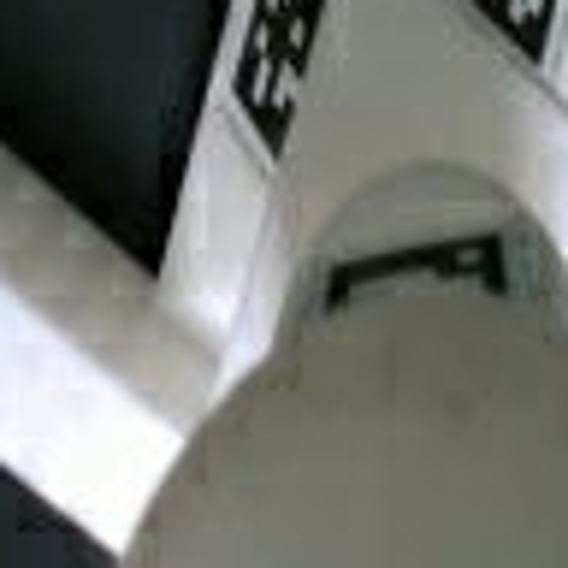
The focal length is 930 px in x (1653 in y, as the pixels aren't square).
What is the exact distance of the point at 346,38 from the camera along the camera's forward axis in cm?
12.9

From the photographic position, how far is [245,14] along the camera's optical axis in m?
0.183

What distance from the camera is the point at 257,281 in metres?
0.139

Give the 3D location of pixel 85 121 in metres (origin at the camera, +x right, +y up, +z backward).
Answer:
(-0.042, 0.019, -0.202)

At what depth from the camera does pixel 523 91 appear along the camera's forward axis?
12.7cm

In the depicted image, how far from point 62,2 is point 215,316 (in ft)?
0.157

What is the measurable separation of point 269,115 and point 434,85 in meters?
0.056

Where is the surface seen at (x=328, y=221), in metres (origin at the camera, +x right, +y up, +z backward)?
(0.006, 0.005, -0.124)

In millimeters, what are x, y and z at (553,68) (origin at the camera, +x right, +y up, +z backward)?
(48, 22, -165)

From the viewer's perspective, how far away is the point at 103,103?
0.201 meters

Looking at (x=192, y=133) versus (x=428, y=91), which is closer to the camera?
(x=428, y=91)

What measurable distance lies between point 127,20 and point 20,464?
0.179 ft

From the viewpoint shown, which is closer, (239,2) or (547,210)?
(547,210)

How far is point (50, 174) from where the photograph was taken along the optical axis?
205 millimetres

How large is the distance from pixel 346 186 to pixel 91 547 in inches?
4.52

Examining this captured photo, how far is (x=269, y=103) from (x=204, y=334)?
0.033 meters

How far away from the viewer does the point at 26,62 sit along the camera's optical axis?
201mm

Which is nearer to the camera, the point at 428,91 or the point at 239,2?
the point at 428,91

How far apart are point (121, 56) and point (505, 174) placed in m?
0.096

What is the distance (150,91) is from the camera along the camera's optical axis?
0.653 feet

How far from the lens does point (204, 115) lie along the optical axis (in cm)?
19.0
